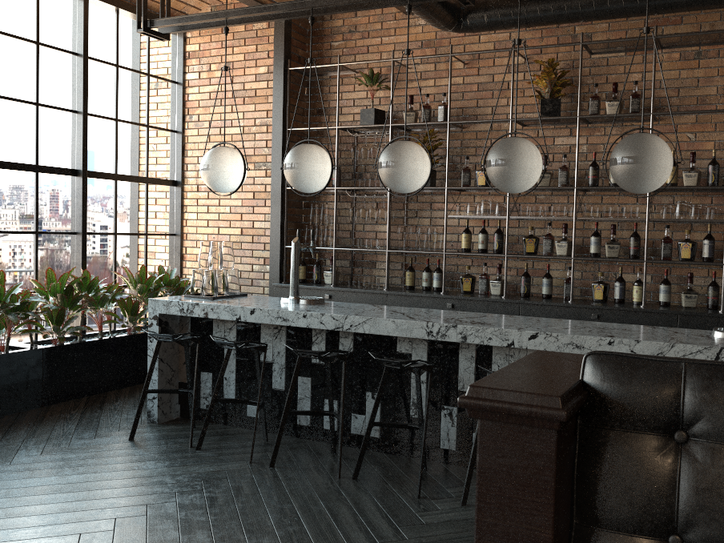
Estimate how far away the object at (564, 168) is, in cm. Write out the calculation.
Edges: (564, 154), (563, 187)
Physical size ~ 27.6 cm
Size in the image = sqrt((564 - 563)**2 + (187 - 154)**2) = 33 px
Focal length ~ 710 px
Distance = focal length * physical size / size in the image = 710 * 27.6 / 33 = 593.8 cm
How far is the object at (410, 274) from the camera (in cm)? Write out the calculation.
Edges: (411, 257), (411, 290)
Physical size ~ 30.6 cm
Size in the image = 290 - 257 = 33 px
Distance = focal length * physical size / size in the image = 710 * 30.6 / 33 = 658.4 cm
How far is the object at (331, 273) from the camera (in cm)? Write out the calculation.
Edges: (332, 256), (330, 285)
Physical size ~ 28.1 cm
Size in the image = sqrt((332 - 330)**2 + (285 - 256)**2) = 29 px
Distance = focal length * physical size / size in the image = 710 * 28.1 / 29 = 688.0 cm
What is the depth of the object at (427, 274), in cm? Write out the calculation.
Edges: (427, 257), (426, 291)
Physical size ~ 30.8 cm
Size in the image = sqrt((427 - 426)**2 + (291 - 257)**2) = 34 px
Distance = focal length * physical size / size in the image = 710 * 30.8 / 34 = 643.2 cm
